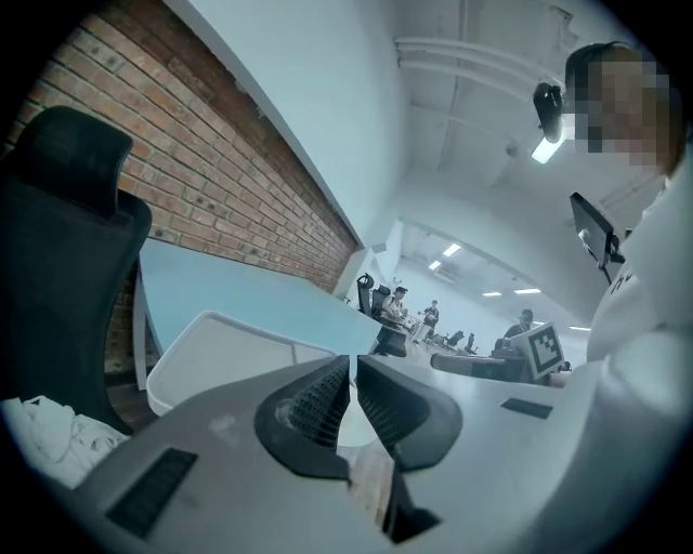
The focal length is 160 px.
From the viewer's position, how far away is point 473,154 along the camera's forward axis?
162.0 centimetres

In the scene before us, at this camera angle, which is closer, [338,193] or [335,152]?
[335,152]

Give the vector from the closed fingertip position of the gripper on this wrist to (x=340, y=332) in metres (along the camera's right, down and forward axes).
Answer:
(-0.046, 0.174, 0.532)

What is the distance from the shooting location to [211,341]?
0.216 meters

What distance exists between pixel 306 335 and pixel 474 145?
2786mm

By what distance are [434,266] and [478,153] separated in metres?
2.967

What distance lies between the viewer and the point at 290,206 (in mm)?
991

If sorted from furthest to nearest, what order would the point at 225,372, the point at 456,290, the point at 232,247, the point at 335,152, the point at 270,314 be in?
the point at 456,290, the point at 335,152, the point at 232,247, the point at 270,314, the point at 225,372

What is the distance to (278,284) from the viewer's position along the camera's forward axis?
86.2 cm

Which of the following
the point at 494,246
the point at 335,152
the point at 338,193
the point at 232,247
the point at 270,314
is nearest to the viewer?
the point at 270,314

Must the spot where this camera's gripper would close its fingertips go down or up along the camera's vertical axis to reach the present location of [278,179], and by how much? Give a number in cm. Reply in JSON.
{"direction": "up", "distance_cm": 61.2}

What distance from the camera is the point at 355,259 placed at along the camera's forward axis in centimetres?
237.1

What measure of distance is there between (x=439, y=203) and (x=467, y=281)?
269.8 centimetres

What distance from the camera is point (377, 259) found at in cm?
286.9

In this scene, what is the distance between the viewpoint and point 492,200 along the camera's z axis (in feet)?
6.401

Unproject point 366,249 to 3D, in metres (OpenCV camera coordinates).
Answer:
(0.242, -0.399, 2.350)

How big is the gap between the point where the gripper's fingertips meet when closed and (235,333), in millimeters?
291

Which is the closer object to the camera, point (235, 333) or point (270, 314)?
point (235, 333)

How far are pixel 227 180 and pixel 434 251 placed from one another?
4549 mm

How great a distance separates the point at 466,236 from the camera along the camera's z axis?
6.605ft

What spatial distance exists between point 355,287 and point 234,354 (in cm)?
219.1

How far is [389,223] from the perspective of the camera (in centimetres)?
231.2

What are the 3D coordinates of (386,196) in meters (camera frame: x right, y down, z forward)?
(0.500, -1.118, 2.109)

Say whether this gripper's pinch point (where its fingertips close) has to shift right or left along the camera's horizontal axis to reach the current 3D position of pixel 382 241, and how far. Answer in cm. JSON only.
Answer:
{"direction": "right", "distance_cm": 46.4}

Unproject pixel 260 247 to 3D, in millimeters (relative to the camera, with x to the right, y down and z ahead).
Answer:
(-552, -183, 929)

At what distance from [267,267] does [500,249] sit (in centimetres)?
287.3

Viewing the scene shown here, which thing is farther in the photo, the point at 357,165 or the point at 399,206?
the point at 399,206
